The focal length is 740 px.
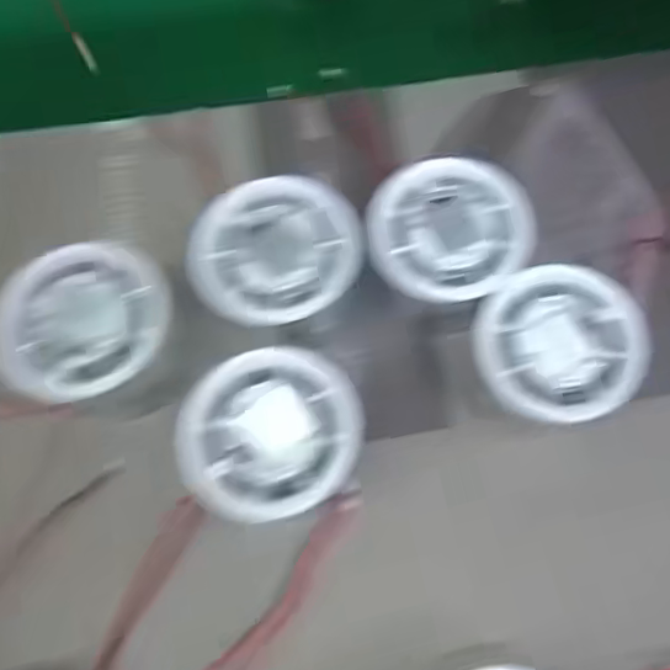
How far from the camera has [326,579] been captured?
29.1cm

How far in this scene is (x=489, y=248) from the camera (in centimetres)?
27.3

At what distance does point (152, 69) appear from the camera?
0.41 metres

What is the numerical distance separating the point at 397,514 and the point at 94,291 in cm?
14.4

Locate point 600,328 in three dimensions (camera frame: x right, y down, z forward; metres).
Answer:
(0.097, -0.003, 0.262)

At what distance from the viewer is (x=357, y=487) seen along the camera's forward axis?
0.30 metres

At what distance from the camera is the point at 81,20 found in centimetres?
38.3

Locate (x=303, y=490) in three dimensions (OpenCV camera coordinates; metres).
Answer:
(-0.010, 0.052, 0.255)

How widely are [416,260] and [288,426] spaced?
0.08 metres

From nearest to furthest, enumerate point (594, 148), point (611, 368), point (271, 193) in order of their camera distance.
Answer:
point (611, 368) → point (271, 193) → point (594, 148)

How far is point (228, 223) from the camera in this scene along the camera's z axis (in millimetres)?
282

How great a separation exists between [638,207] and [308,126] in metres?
0.16

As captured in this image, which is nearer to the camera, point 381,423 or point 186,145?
point 381,423

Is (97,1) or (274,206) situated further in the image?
(97,1)

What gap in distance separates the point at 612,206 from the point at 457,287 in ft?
0.36

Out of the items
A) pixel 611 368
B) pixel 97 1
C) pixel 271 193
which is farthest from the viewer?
pixel 97 1

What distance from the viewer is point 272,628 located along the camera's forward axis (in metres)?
0.28

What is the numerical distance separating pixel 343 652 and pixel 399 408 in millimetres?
94

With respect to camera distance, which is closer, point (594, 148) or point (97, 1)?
point (594, 148)

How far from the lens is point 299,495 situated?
0.26 metres

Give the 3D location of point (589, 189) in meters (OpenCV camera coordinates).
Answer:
(0.119, -0.069, 0.335)

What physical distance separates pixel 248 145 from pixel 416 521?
0.19 meters

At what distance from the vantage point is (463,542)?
11.69 inches
